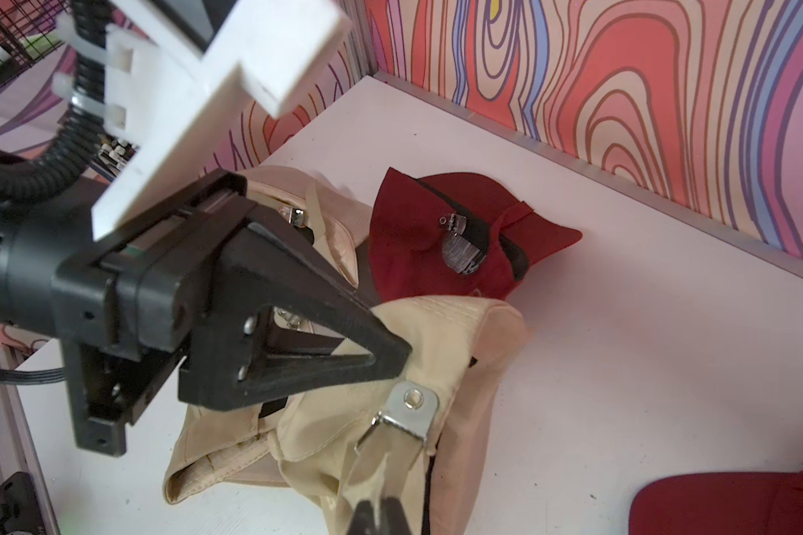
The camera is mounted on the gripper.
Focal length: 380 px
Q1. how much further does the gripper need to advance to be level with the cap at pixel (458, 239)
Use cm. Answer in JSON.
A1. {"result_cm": 36.5}

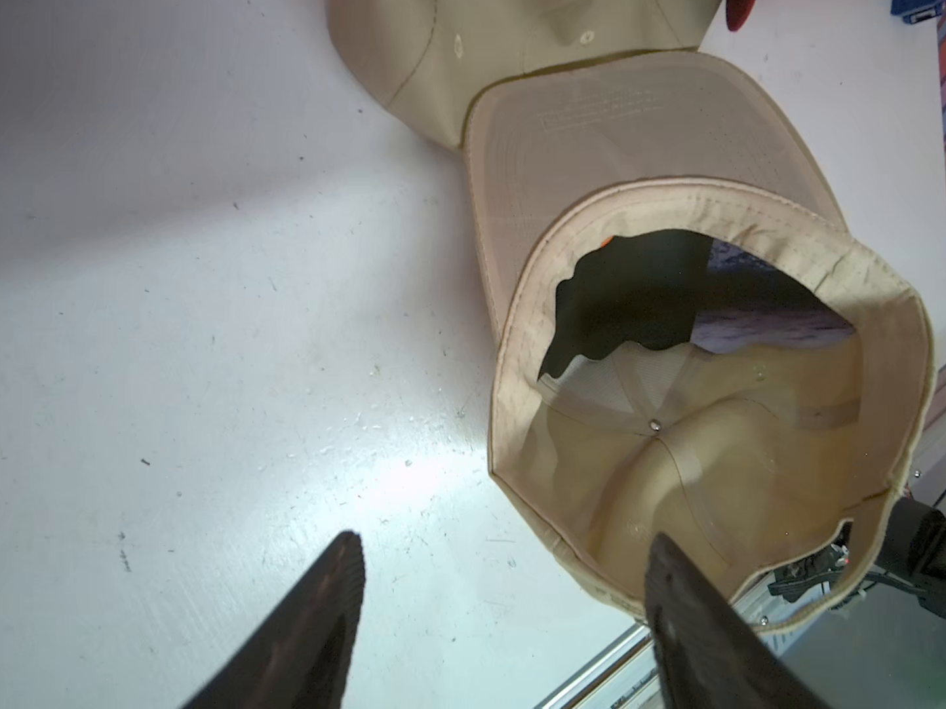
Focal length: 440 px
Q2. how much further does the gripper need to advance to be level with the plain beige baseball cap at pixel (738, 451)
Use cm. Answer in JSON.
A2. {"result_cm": 11.4}

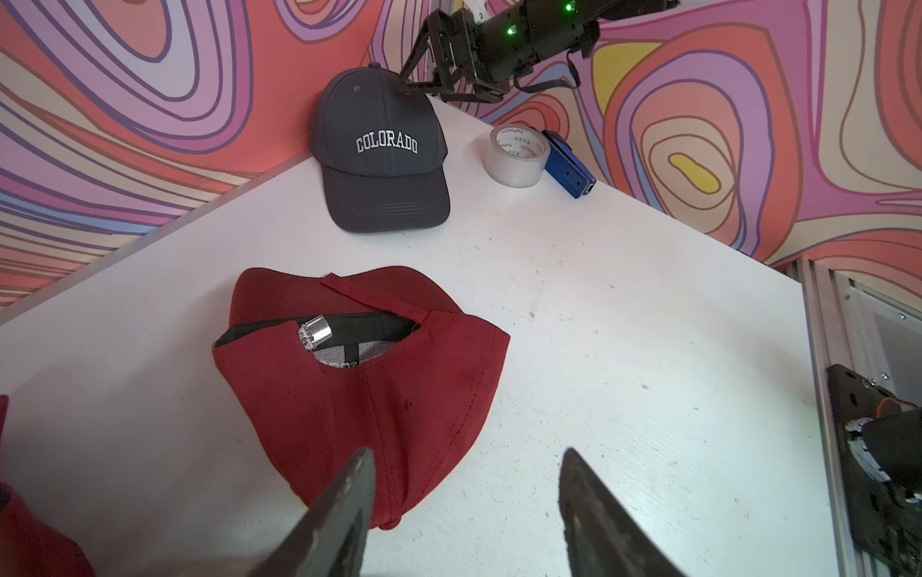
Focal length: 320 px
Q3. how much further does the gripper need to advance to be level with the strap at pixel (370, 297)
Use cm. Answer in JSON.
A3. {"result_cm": 20.7}

